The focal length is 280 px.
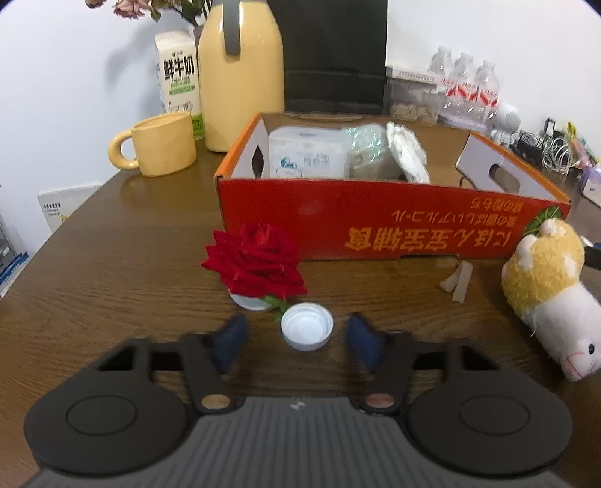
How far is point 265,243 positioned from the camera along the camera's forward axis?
0.147 metres

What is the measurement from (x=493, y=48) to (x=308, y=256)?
736 millimetres

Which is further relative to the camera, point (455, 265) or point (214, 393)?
point (455, 265)

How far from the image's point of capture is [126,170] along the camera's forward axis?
15.32 inches

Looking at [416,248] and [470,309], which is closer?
[470,309]

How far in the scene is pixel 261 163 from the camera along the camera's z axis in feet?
0.947

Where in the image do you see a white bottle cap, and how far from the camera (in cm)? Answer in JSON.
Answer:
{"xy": [307, 326], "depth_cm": 15.7}

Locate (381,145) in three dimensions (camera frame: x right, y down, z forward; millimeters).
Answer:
(70, -89, 219)

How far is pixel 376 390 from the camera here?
0.064 meters

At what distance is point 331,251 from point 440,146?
29.5 centimetres

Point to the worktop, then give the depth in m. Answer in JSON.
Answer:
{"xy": [113, 285], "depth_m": 0.193}

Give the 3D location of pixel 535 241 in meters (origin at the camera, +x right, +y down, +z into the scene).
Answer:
(0.166, -0.006, 0.144)

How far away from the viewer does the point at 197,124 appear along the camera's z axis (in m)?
0.483

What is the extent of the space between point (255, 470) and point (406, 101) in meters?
0.580

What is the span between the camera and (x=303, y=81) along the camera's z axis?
0.465 metres

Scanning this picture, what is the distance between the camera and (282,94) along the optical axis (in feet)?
1.338

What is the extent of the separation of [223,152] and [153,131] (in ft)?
0.412

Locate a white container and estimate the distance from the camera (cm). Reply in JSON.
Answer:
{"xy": [306, 157], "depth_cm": 20.2}

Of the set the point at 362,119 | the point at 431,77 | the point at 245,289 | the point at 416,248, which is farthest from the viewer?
the point at 431,77

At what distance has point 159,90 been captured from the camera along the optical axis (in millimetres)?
426
